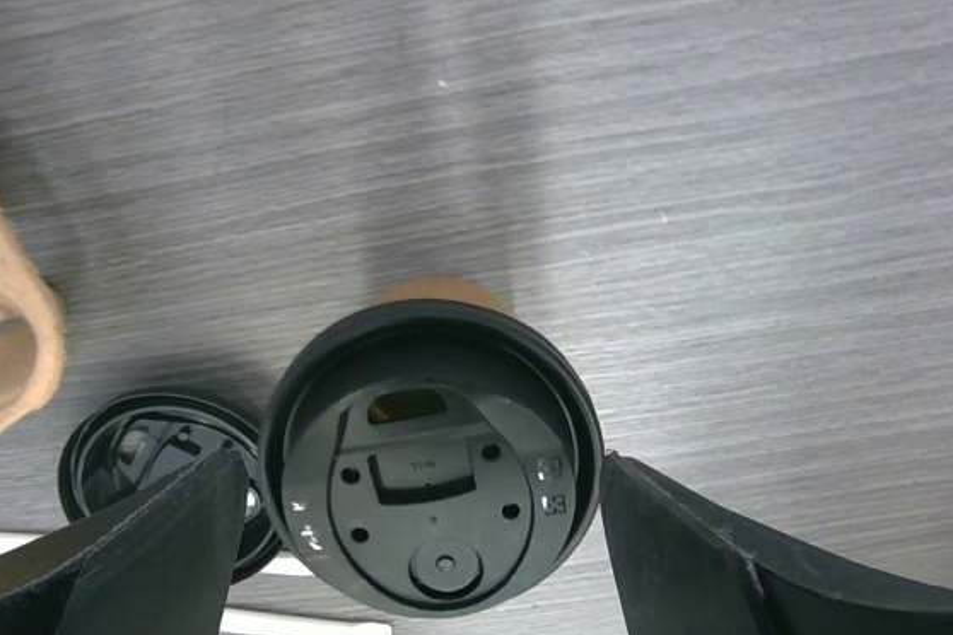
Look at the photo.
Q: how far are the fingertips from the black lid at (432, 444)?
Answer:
0.6 cm
